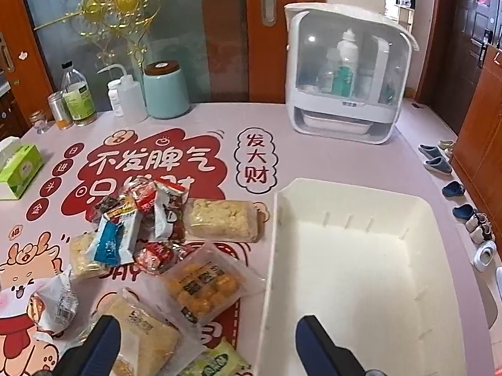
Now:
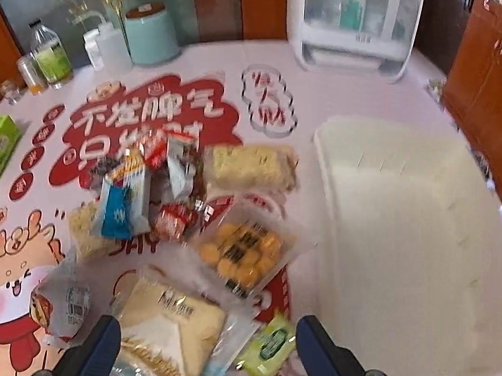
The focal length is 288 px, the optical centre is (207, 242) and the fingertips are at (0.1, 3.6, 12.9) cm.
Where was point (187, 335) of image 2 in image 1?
[145, 347]
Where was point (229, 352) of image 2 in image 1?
[177, 366]
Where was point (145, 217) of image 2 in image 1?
[130, 251]
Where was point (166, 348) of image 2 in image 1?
[128, 354]
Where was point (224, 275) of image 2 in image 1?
[181, 303]
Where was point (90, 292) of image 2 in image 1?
[78, 302]
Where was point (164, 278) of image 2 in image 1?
[137, 301]
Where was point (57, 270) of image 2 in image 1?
[54, 282]
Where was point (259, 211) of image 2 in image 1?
[223, 255]
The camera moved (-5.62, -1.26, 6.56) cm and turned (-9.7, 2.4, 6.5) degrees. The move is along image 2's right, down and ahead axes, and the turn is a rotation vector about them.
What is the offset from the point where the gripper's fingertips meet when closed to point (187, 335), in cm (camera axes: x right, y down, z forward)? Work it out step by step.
In image 1: (145, 347)
Lens distortion: too large to triangulate
Depth ≈ 26.3 cm
Right of the camera ≈ -1.9 cm
Down from the camera ≈ 8.9 cm
Offset = (right, down, depth) - fingertips = (-1.9, 8.9, 26.3) - (0.1, 3.6, 12.9) = (-2.0, 5.3, 13.4) cm
If I closed now, would that point be between the fingertips? no
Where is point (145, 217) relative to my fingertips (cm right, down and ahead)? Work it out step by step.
In image 1: (130, 251)
Lens distortion: small
Without the rotation = (130, 251) rotated by (9.7, -2.4, -6.5) degrees = (115, 211)
Shift in x = 115 - 145 = -30 px
Pixels from centre = 115 - 207 = -92 px
Depth = (focal length * move right - pixels from centre * move ahead) / shift = (288 * (-5.62) - (-92) * 6.56) / (-30) = (-1618.56 - (-603.52)) / (-30) = -1015.04 / (-30) = 33.8 cm
Right of the camera ≈ -7.5 cm
Down from the camera ≈ -3.0 cm
Offset = (right, down, depth) - fingertips = (-7.5, -3.0, 33.8) - (0.1, 3.6, 12.9) = (-7.6, -6.6, 20.9) cm
If I closed now, would that point be between the fingertips? no
